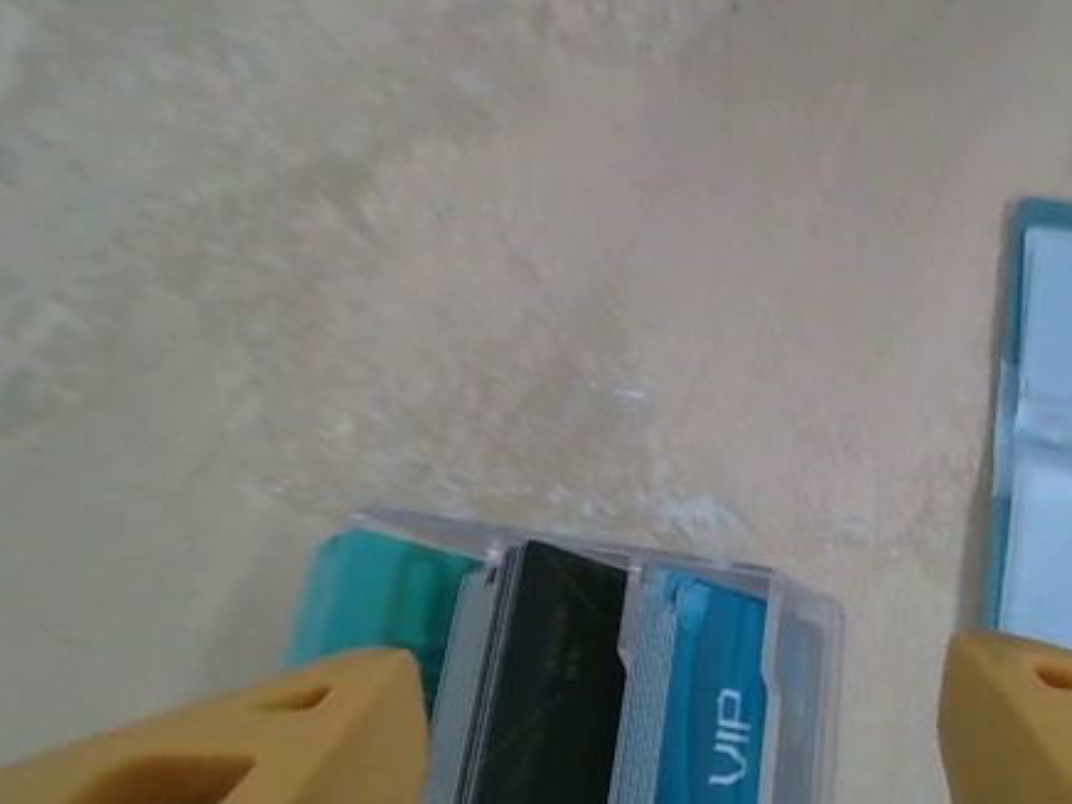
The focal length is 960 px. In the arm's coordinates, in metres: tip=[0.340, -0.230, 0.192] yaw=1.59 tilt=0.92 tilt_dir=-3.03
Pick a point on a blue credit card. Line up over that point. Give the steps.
Blue credit card: pixel (709, 770)
Where the gripper would land: (746, 752)
Gap right in the image ≈ -0.008 m
Gap up in the image ≈ -0.004 m
Image right, in the arm's axes = (cos(yaw), sin(yaw)) = (cos(1.59), sin(1.59)) = (-0.019, 1.000)
Image up, in the arm's axes = (-sin(yaw), cos(yaw)) = (-1.000, -0.019)
Move = gap right * image right + gap up * image up = -0.008 * (-0.019, 1.000) + (-0.004) * (-1.000, -0.019) = (0.004, -0.008) m
New position = tip + move = (0.340, -0.230) + (0.004, -0.008) = (0.344, -0.238) m
Length of the move = sqrt(0.004^2 + (-0.008)^2) = 0.009 m
Lined up before the move (within 0.02 m)? 0.009 < 0.02, so yes
